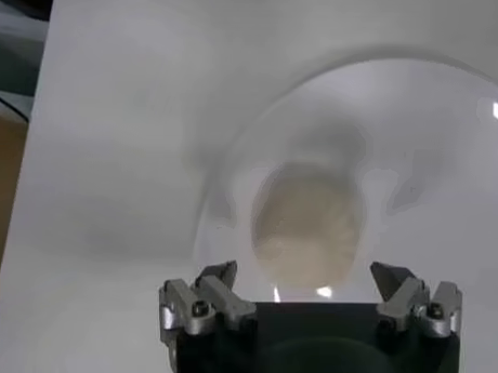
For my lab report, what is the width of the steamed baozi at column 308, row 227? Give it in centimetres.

8.2 centimetres.

